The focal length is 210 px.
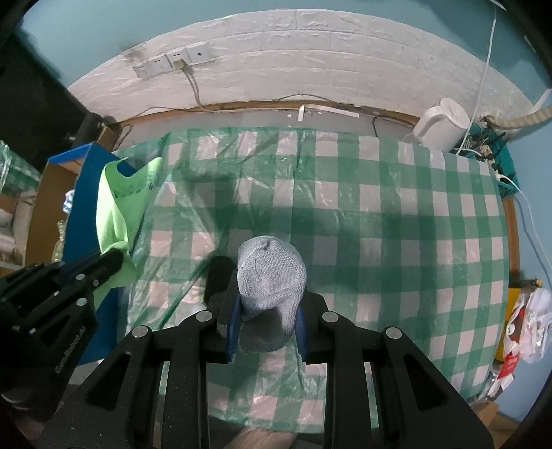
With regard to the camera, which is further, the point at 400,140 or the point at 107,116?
the point at 107,116

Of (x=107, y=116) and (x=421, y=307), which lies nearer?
(x=421, y=307)

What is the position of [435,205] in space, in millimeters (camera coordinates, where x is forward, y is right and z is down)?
(229, 236, -26)

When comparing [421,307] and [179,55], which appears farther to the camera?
[179,55]

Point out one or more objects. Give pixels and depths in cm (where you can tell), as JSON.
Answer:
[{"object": "checked tablecloth", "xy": [380, 225], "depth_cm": 24.1}, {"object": "grey knitted sock", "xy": [271, 276], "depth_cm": 9.0}, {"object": "white kettle", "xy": [442, 124]}, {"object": "cloth", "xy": [117, 211], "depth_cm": 13.6}]

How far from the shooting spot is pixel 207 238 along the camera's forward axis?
26.1cm

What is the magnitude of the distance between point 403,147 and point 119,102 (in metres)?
1.12

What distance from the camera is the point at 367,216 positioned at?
0.807 ft

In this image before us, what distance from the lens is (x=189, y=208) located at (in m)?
0.27

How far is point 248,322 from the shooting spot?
0.10 metres

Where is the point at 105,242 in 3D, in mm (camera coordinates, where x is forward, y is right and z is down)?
(132, -129, 15)

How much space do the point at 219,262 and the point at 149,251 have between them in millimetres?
106

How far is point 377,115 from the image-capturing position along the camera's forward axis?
66.8cm

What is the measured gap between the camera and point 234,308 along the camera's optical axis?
0.08 meters

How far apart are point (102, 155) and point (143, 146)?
0.10 metres

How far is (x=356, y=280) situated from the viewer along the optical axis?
232 millimetres

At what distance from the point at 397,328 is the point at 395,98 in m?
0.81

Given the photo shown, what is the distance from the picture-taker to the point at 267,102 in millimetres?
729
